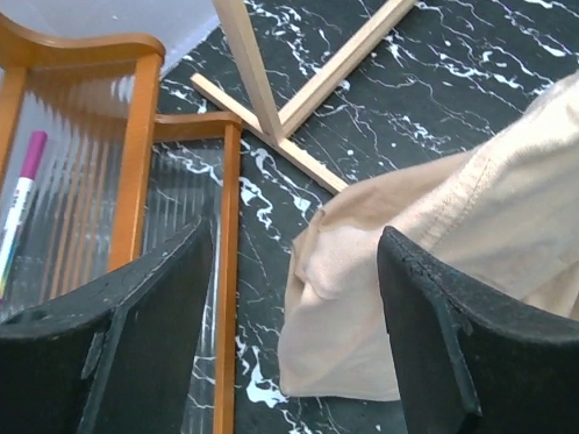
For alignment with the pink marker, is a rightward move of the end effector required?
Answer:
nope
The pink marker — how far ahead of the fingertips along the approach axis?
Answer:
Close to 14.0 cm.
